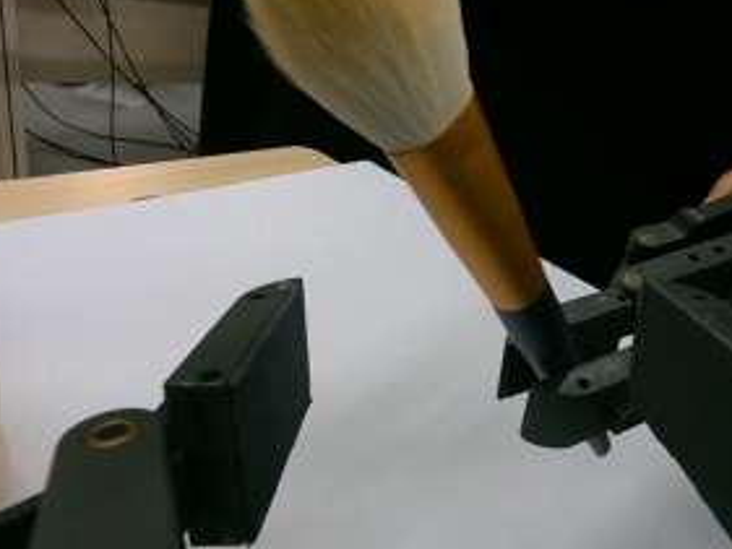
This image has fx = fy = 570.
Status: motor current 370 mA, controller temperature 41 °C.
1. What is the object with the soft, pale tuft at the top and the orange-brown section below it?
It is a large brush.
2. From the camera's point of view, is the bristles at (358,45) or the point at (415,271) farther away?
The point at (415,271), I'd say.
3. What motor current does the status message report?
The motor current is 370 mA.
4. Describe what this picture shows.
A black robotic gripper on the right holds an item upright above a white surface on a wooden table, with another black gripper finger in the foreground and dark cloth or shadow behind.
